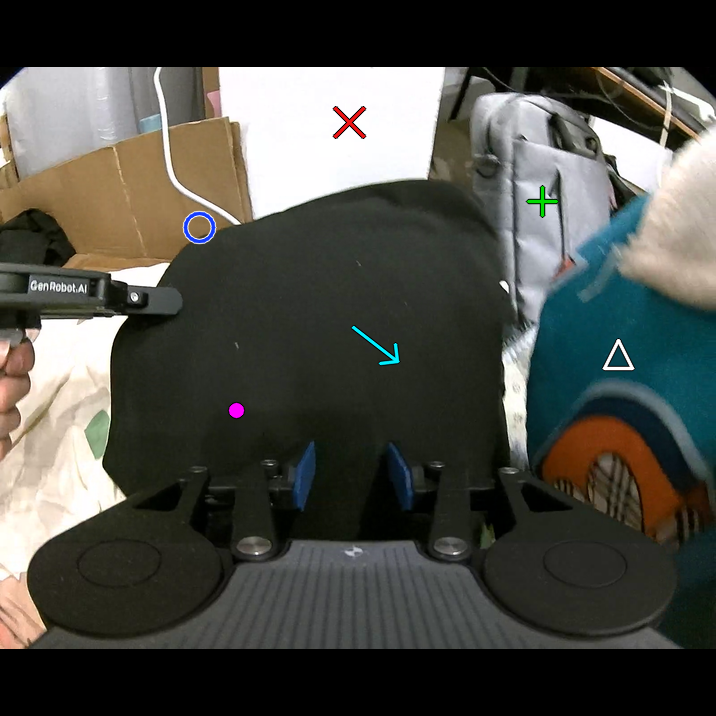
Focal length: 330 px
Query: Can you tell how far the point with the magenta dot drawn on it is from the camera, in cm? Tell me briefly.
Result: Maybe 18 centimeters.
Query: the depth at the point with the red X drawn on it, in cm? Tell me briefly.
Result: 27 centimeters from the camera.
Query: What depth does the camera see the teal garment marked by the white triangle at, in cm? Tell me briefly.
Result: Close to 11 centimeters.
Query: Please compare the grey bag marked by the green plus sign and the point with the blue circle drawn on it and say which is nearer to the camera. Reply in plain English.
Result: The grey bag marked by the green plus sign, it seems.
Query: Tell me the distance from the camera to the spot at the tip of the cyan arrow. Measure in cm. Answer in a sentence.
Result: The spot at the tip of the cyan arrow sits about 19 centimeters away.
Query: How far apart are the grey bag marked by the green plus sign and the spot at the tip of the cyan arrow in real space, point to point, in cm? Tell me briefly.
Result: 27 centimeters or so.
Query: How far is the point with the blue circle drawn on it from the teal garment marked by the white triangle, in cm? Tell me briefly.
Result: About 47 centimeters, straight-line.
